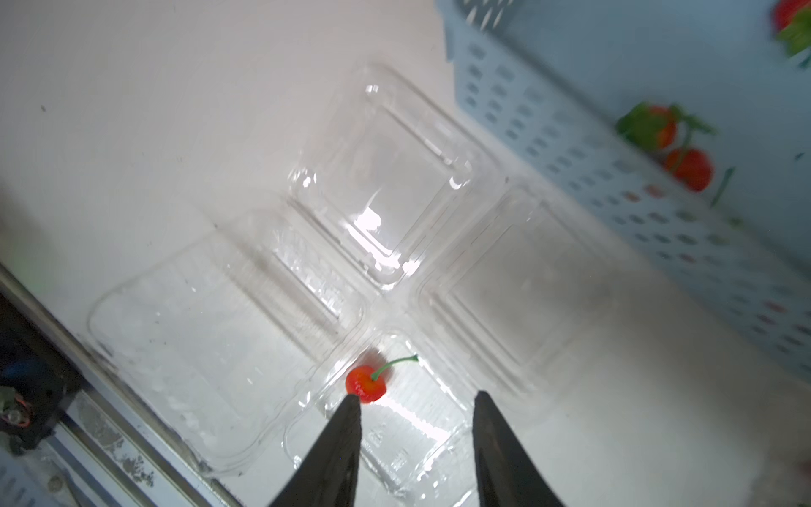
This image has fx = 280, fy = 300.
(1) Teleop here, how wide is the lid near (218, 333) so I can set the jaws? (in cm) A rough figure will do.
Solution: 17
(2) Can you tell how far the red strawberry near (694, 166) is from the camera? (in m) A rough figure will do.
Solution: 0.17
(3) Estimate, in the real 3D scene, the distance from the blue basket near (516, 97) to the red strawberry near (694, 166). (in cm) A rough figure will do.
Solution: 13
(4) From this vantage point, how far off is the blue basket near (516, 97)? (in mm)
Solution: 132
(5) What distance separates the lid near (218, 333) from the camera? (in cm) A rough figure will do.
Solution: 21
